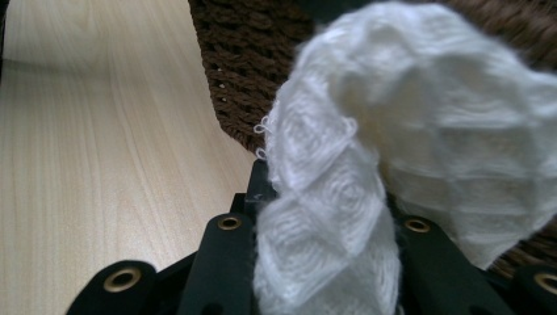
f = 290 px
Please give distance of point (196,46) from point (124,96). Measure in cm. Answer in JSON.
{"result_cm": 8.2}

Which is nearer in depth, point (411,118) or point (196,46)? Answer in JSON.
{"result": "point (411,118)"}

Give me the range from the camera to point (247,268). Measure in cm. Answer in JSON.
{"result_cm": 6.1}

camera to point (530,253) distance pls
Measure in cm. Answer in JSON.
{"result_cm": 9.2}

